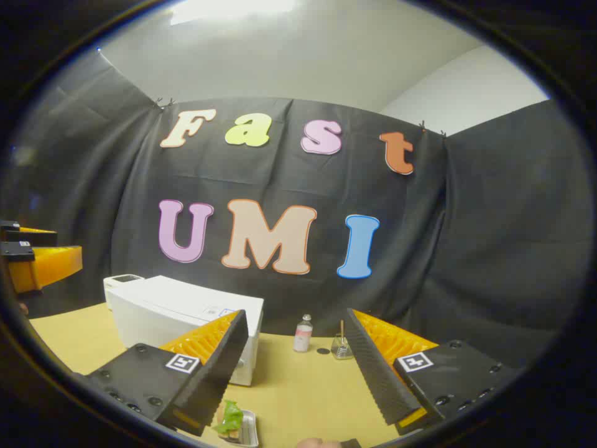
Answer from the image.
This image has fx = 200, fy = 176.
1. Camera distance of the surface at (357, 306)?
1) 453 millimeters 2) 715 millimeters
2) 715 millimeters
2. Estimate the camera's range to the surface at (449, 221).
1) 1329 millimeters 2) 709 millimeters
2) 709 millimeters
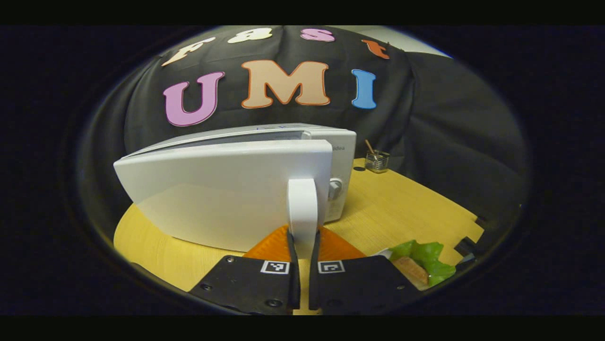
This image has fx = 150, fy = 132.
3. Camera distance of the surface at (338, 67)?
1) 224 millimeters 2) 481 millimeters
2) 481 millimeters
4. Estimate the camera's range to the surface at (383, 243).
1) 440 millimeters 2) 129 millimeters 3) 813 millimeters 4) 238 millimeters
4) 238 millimeters
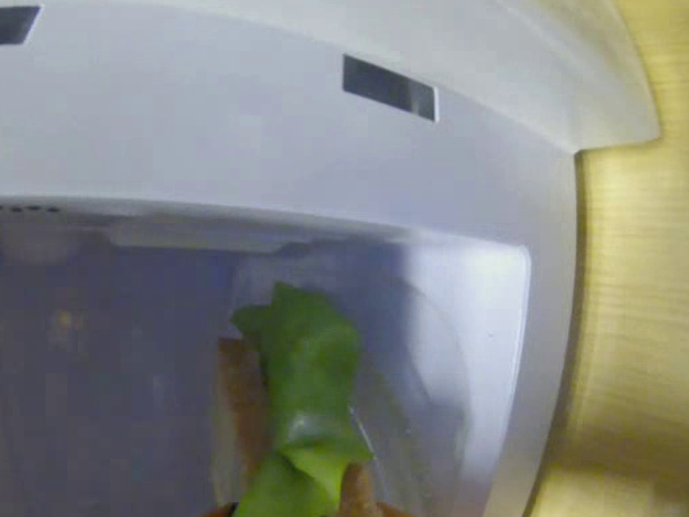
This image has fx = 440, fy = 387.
5. Camera distance of the surface at (664, 329)?
1) 184 millimeters 2) 871 millimeters 3) 1893 millimeters 4) 400 millimeters
1) 184 millimeters
6. Estimate the camera's range to the surface at (646, 340).
1) 95 millimeters 2) 191 millimeters
2) 191 millimeters
